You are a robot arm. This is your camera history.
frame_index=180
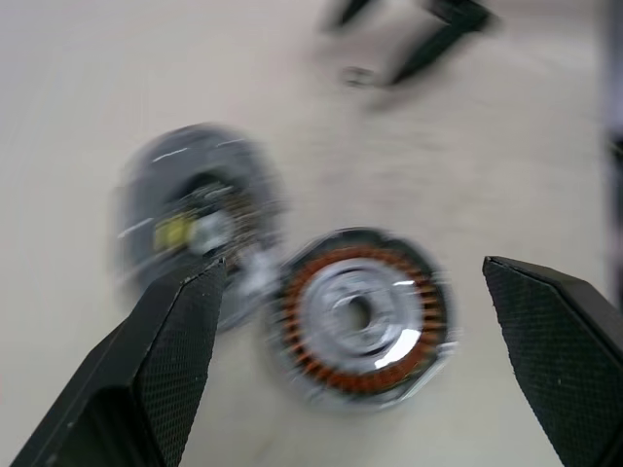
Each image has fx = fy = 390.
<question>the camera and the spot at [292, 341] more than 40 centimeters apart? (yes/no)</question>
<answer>No.</answer>
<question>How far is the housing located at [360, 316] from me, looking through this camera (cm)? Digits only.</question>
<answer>18.9</answer>
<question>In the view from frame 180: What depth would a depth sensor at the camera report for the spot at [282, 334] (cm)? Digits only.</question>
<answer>19.2</answer>
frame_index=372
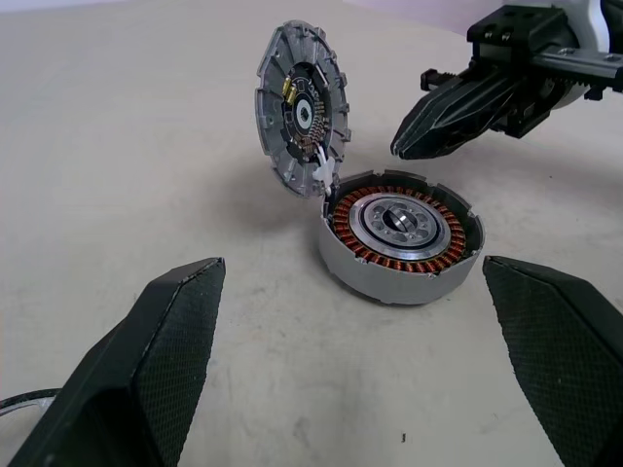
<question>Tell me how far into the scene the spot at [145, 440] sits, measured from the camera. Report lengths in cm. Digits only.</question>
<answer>6.1</answer>
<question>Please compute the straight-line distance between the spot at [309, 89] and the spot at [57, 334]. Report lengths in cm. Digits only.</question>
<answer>16.9</answer>
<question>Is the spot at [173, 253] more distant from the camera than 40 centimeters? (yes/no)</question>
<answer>No.</answer>
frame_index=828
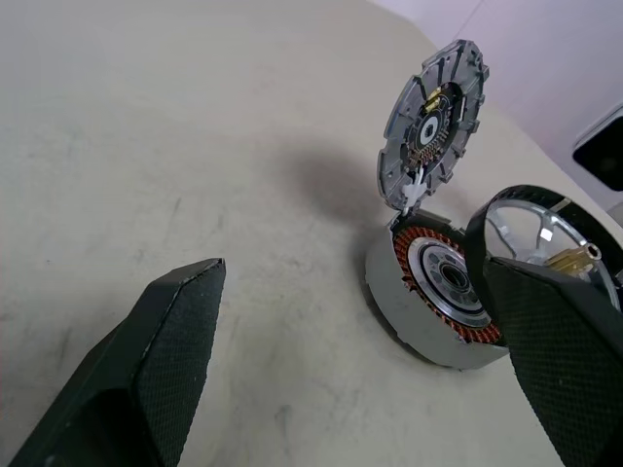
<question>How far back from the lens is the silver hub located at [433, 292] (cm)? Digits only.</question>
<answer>18.8</answer>
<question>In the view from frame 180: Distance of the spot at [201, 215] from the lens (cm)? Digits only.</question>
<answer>17.6</answer>
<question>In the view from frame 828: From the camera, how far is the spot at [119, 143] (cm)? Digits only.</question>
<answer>18.2</answer>
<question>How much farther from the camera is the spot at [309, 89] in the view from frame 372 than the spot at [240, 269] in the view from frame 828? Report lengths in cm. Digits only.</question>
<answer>2.7</answer>
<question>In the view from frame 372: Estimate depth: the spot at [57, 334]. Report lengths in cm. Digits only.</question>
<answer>17.3</answer>
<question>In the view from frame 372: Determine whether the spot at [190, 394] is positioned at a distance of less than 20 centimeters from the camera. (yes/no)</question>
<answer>Yes.</answer>
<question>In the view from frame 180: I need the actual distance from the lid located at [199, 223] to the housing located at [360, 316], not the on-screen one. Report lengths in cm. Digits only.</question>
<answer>8.9</answer>
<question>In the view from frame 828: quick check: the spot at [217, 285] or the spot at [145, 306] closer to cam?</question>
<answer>spot at [145, 306]</answer>
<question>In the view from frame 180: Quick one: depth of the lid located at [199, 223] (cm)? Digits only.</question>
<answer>17.5</answer>
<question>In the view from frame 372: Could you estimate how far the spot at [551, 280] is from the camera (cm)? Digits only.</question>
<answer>7.6</answer>
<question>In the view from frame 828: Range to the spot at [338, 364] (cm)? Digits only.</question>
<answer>16.5</answer>
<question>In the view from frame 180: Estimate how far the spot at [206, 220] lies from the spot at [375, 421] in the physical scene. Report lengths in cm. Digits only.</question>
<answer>12.4</answer>
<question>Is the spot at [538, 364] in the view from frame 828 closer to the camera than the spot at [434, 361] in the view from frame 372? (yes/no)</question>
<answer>Yes.</answer>
